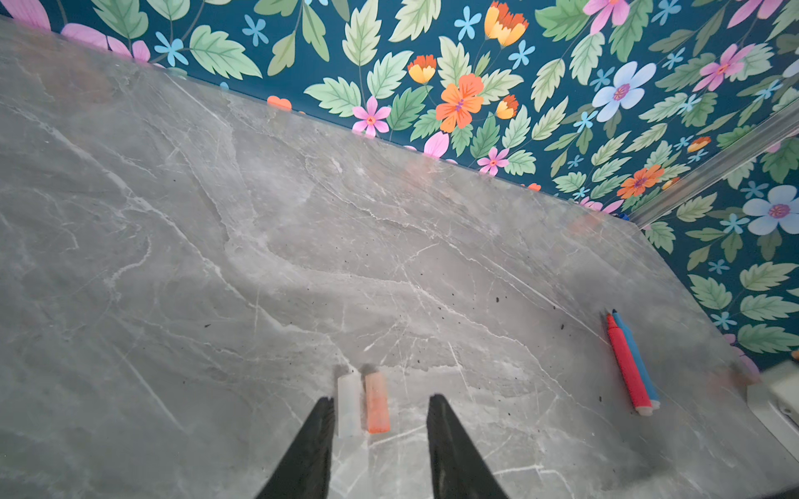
Prompt: depth of the blue pen at x=638, y=361
In meters, please. No need to be exact.
Response: 0.35

Prompt: How far is the orange cap at x=376, y=401 from my fingertips (meters)? No need to be exact.
Response: 0.12

Prompt: Is the target, the blue pen at x=638, y=361, left or right of where the fingers are?
Response: right

